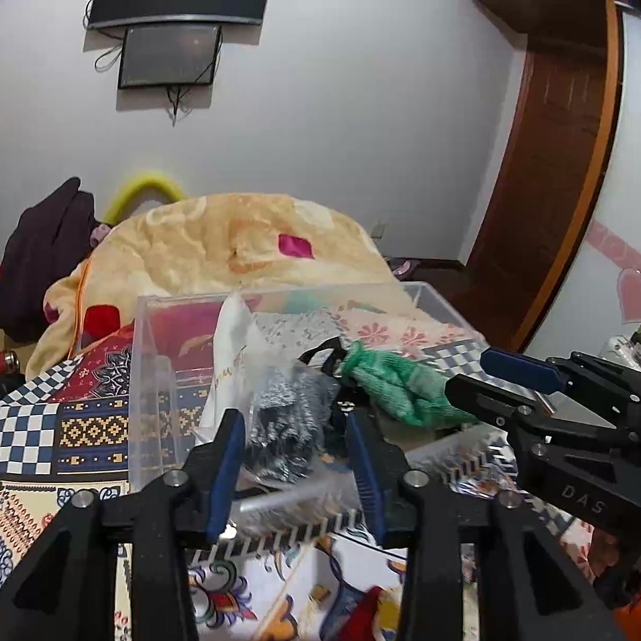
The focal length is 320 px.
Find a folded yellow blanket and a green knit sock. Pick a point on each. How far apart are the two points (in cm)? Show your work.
Folded yellow blanket: at (219, 244), depth ~ 66.6 cm
Green knit sock: at (395, 383), depth ~ 19.5 cm
Gap across the image ~ 32.7 cm
Depth gap = 66.6 - 19.5 = 47.1 cm
Total distance = sqrt(gap across the image**2 + depth gap**2) = sqrt(32.7**2 + 47.1**2) = 57.3 cm
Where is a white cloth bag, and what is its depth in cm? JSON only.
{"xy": [234, 355], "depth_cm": 19.3}
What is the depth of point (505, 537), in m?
0.05
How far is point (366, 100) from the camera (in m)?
1.26
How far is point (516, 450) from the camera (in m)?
0.10
